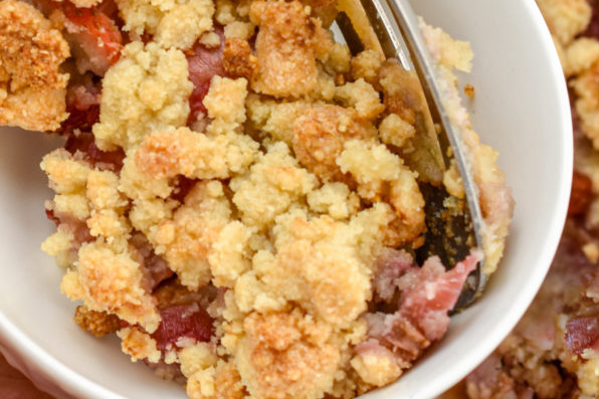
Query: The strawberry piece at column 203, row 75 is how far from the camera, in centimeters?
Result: 30.5 cm or so.
